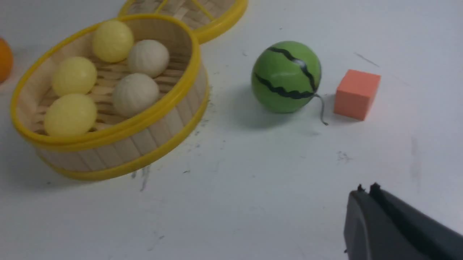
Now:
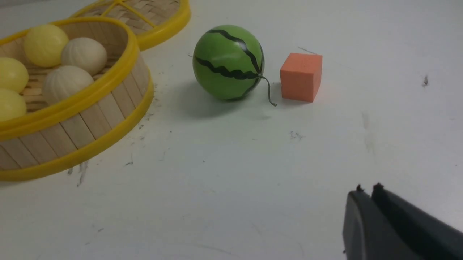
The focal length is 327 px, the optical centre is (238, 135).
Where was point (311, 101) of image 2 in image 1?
[362, 119]
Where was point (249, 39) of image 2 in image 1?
[309, 59]
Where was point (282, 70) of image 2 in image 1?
[338, 90]
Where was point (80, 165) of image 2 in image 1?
[143, 169]
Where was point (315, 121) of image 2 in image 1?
[367, 145]
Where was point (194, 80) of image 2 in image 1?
[248, 85]
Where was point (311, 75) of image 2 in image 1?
[367, 98]
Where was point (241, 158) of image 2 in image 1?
[291, 177]
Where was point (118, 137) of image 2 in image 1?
[178, 142]
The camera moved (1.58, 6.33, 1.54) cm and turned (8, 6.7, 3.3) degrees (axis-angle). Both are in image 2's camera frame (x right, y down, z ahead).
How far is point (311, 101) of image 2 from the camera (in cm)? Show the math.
Same point in image 1: (362, 119)
Lens distortion: small
With the camera's turn undone = (362, 119) rotated by (-8, -6.7, -3.3) degrees = (320, 159)
Disparity in y = 159 − 101 = 58 px
Pixels from centre = 159 − 135 = 24 px
Depth = (focal length × move down − pixels from centre × move ahead) / disparity = (327 × 6.33 − 24 × 1.54) / 58 = (2069.91 − 36.96) / 58 = 2032.95 / 58 = 35.1 cm
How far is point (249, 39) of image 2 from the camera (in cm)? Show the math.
Same point in image 1: (309, 59)
Lens distortion: small
With the camera's turn undone = (309, 59) rotated by (-8, -6.7, -3.3) degrees = (266, 104)
Disparity in y = 104 − 39 = 65 px
Pixels from centre = 104 − 135 = -31 px
Depth = (focal length × move down − pixels from centre × move ahead) / disparity = (327 × 6.33 − (-31) × 1.54) / 65 = (2069.91 − (-47.74)) / 65 = 2117.65 / 65 = 32.6 cm
